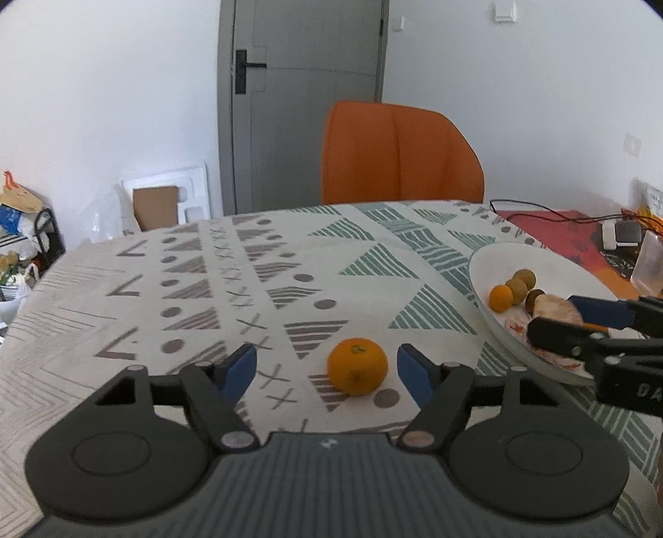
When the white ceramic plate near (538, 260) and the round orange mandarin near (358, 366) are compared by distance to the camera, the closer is the round orange mandarin.
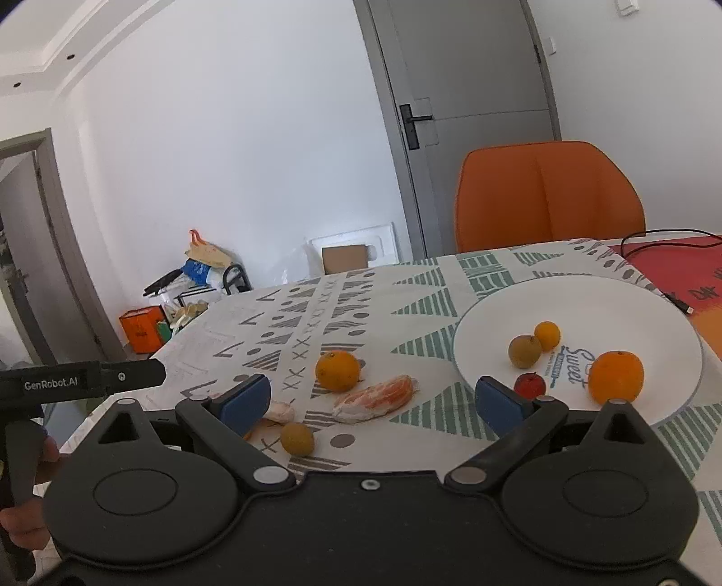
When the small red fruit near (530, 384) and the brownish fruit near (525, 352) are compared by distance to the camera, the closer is the small red fruit.
